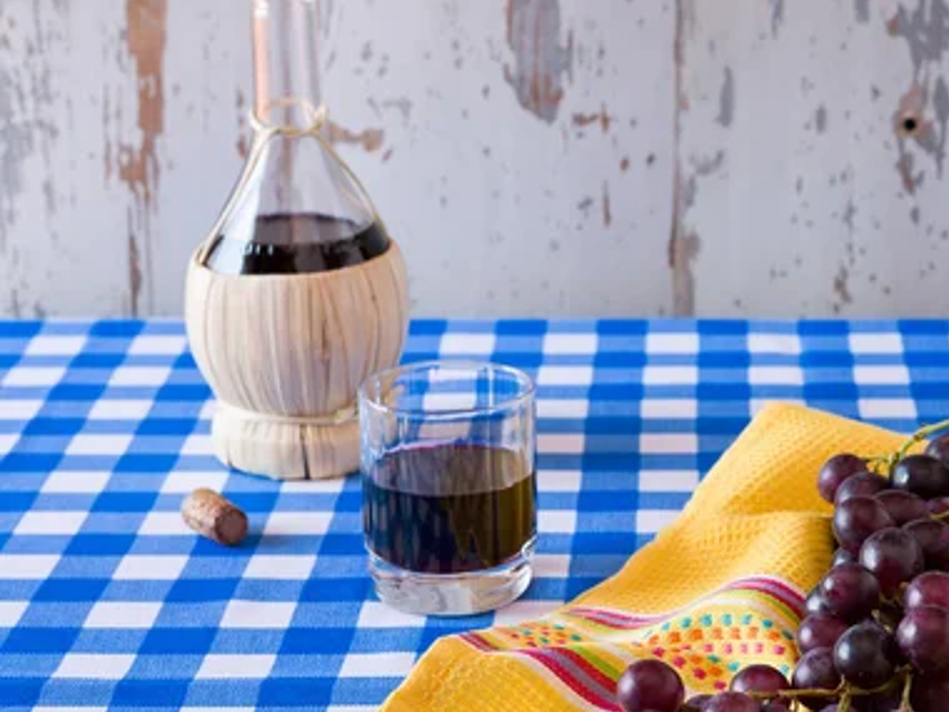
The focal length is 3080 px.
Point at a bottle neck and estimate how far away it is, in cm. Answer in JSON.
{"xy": [285, 33], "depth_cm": 126.1}
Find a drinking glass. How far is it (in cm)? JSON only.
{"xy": [448, 485], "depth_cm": 117.8}
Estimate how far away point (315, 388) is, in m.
1.305
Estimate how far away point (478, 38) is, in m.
1.722
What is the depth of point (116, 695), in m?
1.117
